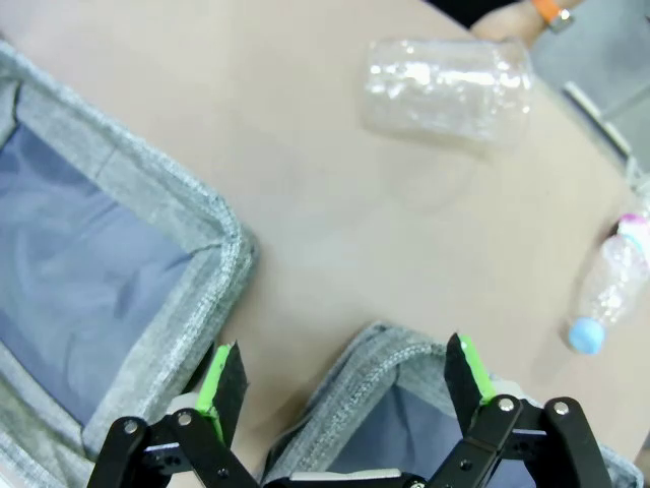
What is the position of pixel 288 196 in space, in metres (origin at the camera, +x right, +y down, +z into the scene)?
(-0.023, -0.039, 0.254)

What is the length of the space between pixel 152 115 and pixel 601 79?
194.6 cm

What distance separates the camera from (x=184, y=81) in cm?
25.7

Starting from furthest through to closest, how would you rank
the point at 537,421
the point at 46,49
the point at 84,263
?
the point at 46,49
the point at 84,263
the point at 537,421

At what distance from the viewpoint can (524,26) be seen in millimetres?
331

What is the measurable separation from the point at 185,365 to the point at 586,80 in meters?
2.03

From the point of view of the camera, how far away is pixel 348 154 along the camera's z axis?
26.3 cm

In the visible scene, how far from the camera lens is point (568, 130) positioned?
11.47 inches

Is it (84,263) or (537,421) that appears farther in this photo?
(84,263)

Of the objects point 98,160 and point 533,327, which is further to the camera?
point 533,327

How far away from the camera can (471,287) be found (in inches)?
10.26

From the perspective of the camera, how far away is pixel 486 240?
0.875 ft

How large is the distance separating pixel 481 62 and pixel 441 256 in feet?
0.46

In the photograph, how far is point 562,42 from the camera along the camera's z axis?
1.27 meters

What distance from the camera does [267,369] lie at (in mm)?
238

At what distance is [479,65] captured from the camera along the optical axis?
0.21m

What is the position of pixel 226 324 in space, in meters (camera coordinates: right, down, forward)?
(-0.063, 0.048, 0.239)

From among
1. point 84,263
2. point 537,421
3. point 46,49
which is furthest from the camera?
point 46,49

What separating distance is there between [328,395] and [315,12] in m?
0.30

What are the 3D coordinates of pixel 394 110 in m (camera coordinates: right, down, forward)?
(0.050, -0.099, 0.242)

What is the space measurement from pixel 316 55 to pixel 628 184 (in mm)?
343

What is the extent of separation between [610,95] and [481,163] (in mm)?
1815

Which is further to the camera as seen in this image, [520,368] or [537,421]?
[520,368]
